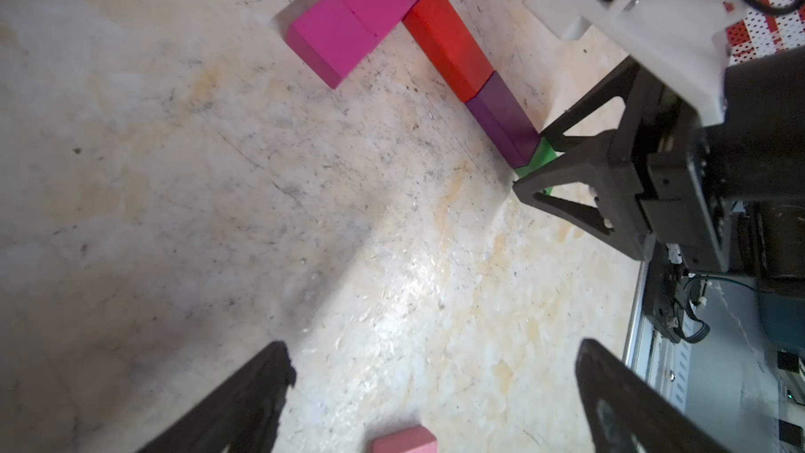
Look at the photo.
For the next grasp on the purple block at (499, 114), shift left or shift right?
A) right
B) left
A
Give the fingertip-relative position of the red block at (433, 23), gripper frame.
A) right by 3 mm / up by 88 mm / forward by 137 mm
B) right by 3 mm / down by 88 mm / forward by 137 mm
A
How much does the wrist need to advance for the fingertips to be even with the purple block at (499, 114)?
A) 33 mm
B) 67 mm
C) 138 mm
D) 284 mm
C
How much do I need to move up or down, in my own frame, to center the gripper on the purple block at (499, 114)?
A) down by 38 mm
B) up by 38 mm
B
